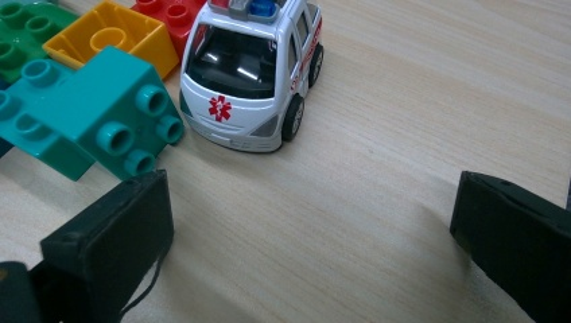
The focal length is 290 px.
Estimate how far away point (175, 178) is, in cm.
10.7
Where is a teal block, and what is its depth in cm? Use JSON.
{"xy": [24, 131], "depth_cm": 9.0}
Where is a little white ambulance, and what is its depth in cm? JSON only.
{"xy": [252, 59], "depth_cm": 9.3}
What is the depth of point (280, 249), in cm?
9.5
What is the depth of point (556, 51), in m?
0.135
